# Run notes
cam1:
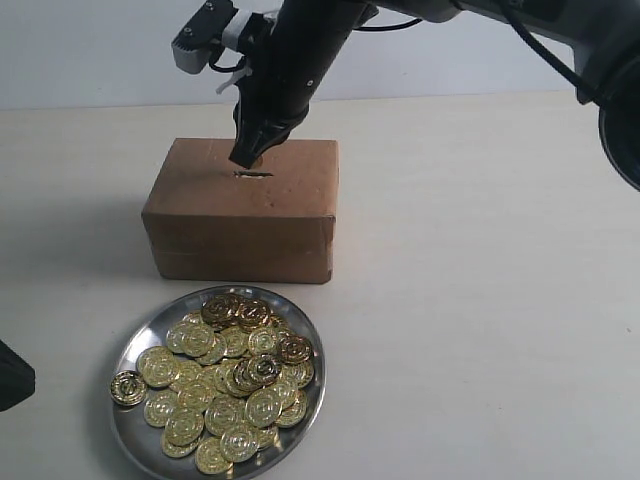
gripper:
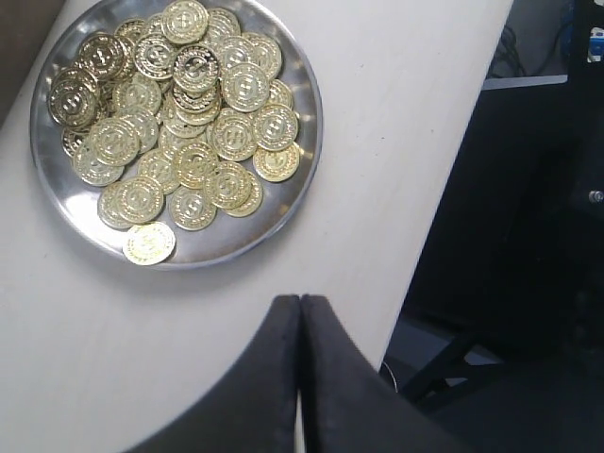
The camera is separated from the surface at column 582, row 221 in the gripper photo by 37 cm.
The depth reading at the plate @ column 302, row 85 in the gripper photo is 33 cm.
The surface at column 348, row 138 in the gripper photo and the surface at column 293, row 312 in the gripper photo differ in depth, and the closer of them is the surface at column 293, row 312 in the gripper photo.
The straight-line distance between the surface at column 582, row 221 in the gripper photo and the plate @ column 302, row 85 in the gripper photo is 25 cm.
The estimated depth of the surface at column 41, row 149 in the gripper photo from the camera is 33 cm.
